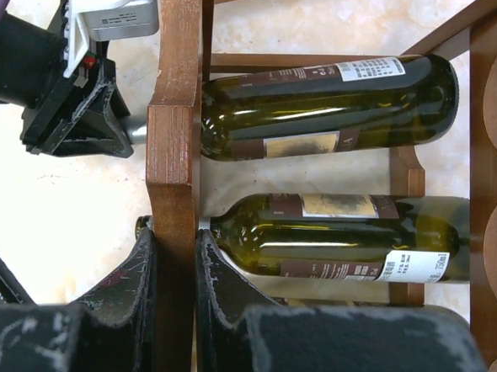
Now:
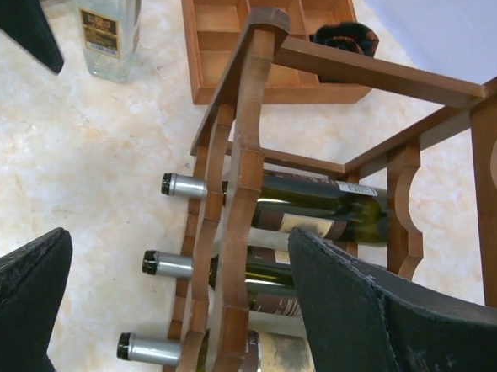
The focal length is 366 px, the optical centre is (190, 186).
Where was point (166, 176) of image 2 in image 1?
hidden
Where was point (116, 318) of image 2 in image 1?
hidden
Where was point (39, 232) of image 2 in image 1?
[27, 204]
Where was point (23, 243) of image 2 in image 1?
[12, 219]
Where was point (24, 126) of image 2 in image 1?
out of view
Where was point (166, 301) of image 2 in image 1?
hidden
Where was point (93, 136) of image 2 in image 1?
hidden
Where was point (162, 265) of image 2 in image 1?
hidden
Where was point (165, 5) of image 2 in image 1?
out of view
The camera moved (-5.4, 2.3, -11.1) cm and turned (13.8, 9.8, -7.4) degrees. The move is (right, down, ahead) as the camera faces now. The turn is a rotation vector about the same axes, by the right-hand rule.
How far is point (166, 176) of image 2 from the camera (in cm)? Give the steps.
Same point in image 1: hidden, so can't triangulate
Depth ≈ 44.9 cm
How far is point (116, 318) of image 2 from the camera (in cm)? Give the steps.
Same point in image 1: hidden, so can't triangulate
Depth ≈ 43.4 cm
